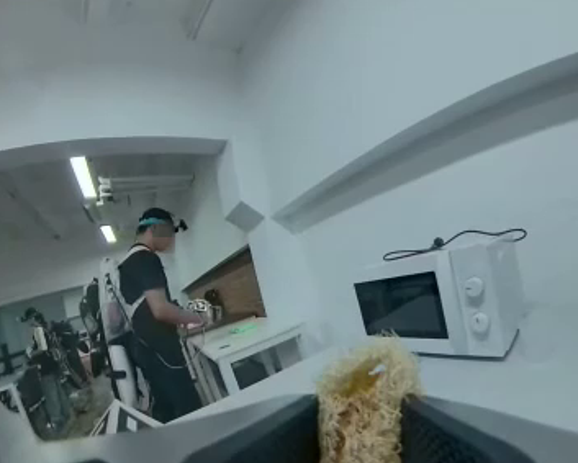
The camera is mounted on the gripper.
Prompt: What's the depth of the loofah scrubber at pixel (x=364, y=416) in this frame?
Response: 3.1 inches

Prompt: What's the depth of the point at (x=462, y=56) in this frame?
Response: 24.6 inches

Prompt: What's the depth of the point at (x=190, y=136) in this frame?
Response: 69.6 inches

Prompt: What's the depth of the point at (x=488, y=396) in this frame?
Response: 10.0 inches

